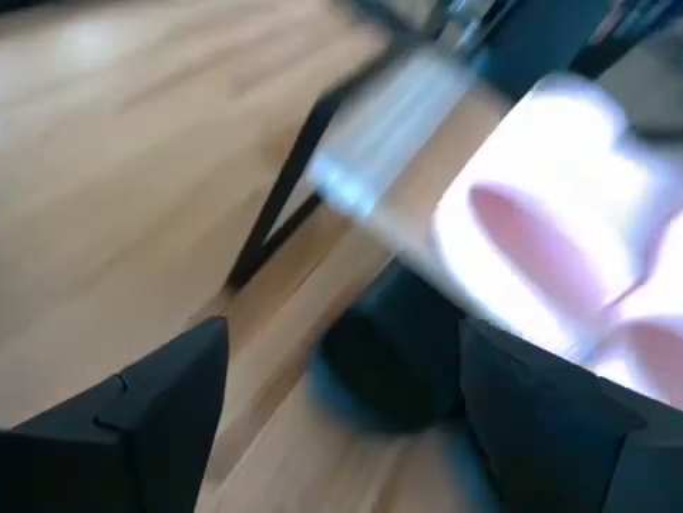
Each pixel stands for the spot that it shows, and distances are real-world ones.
(1) How much distance lies between pixel column 29, row 148 and pixel column 483, row 238, point to point? Answer in a sentence.
Solution: Measured point to point, pixel column 29, row 148 and pixel column 483, row 238 are 13.3in apart.
(2) Depth reading at pixel column 500, row 376? Answer in a sentence.
Solution: Looking through the camera, pixel column 500, row 376 is about 3.5in away.
(3) Find the real distance, not the image one, between pixel column 582, row 479 and pixel column 596, row 27. Answer in a sentence.
Solution: Measured point to point, pixel column 582, row 479 and pixel column 596, row 27 are 26.0in apart.
(4) How much distance separates the camera from pixel column 582, row 479? Answer in a sentence.
Solution: The distance between the camera and pixel column 582, row 479 comes out to 2.7in.
